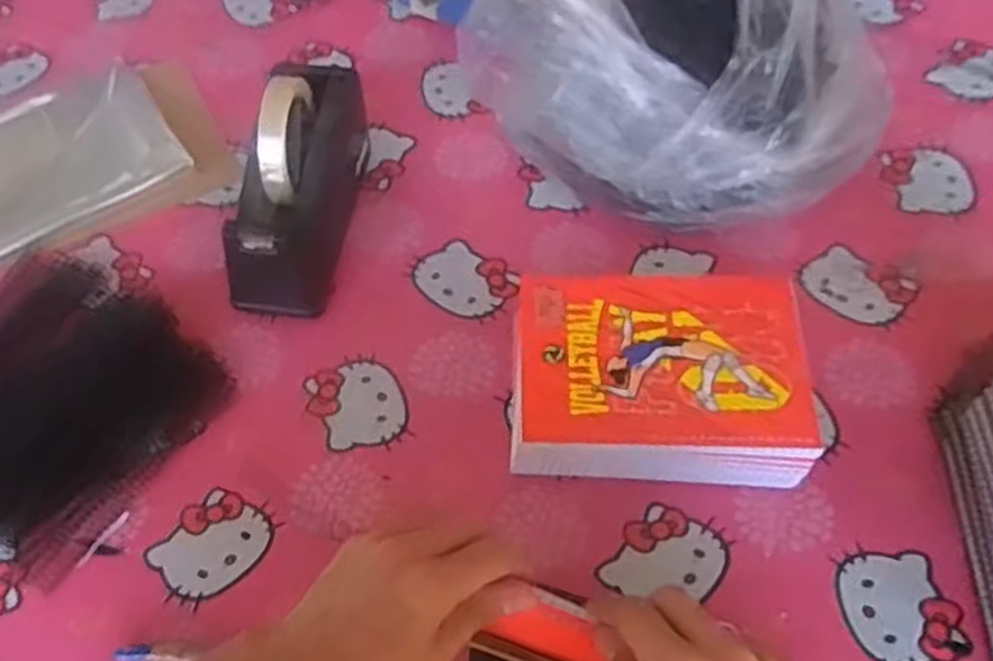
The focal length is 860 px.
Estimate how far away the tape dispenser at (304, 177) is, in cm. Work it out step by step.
Opposite edges: (332, 64), (264, 316)
True size ≈ 21.3 cm
Size in pixels = √((332 - 264)² + (316 - 64)²) = 261 px
Distance from the camera = focal length · true size / size in pixels = 860 · 21.3 / 261 = 70.2 cm
